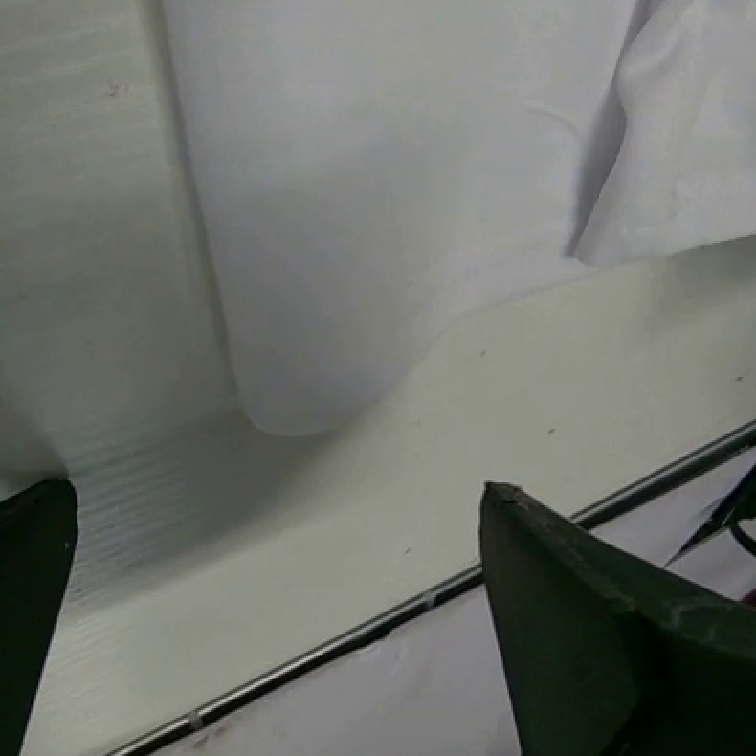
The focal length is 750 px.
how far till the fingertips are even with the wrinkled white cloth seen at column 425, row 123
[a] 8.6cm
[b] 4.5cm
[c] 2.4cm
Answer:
b
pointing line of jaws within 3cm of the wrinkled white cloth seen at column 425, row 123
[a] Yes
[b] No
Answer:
b
